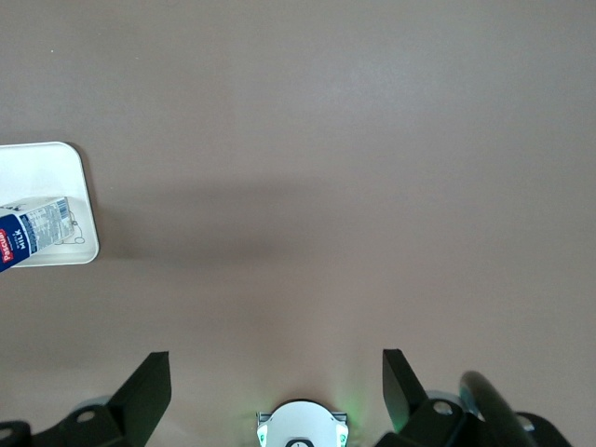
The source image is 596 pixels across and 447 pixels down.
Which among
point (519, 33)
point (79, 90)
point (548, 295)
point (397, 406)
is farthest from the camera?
point (548, 295)

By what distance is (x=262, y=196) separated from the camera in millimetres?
624

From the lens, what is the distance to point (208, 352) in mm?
708

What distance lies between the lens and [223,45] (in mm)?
563

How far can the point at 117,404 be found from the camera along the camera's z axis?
4.47 inches

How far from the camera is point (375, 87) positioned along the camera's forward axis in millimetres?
572

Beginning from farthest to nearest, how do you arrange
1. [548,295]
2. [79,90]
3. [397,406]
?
[548,295], [79,90], [397,406]

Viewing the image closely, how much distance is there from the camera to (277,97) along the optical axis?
581 mm

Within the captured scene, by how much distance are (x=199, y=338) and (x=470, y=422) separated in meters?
0.667

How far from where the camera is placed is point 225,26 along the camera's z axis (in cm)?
55.6

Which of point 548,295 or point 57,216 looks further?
point 548,295

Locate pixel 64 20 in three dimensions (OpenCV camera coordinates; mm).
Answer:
(-370, -321, 562)

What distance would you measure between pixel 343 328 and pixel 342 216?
218mm

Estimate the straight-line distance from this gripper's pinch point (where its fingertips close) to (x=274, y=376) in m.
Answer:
0.606

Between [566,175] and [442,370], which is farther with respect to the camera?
[442,370]

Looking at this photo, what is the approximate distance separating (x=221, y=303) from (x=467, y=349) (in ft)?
1.576

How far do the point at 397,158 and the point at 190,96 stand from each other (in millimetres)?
355

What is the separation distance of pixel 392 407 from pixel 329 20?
0.566 meters

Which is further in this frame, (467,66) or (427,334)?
(427,334)

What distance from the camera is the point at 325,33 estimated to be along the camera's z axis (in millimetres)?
554

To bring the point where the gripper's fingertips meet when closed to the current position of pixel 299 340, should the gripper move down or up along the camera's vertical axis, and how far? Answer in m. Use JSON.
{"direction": "down", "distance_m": 0.163}

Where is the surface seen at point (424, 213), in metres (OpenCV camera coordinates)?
(0.214, -0.019, 0.622)

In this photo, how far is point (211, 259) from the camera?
65.6 centimetres

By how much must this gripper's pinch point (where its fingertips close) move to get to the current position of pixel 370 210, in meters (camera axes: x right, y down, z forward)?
(0.132, -0.084, 0.460)

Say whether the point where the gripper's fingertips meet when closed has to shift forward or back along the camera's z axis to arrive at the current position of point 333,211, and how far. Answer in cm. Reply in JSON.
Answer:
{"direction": "forward", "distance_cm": 46.3}

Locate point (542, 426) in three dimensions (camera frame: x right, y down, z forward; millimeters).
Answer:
(63, 52, 93)

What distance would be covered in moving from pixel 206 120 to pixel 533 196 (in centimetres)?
56.5
